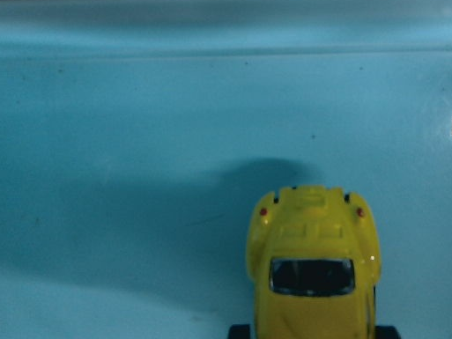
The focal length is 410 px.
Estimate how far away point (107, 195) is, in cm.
16.9
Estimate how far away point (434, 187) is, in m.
0.168
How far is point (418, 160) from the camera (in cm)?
16.6
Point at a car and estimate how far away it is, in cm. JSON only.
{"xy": [313, 253], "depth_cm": 11.9}
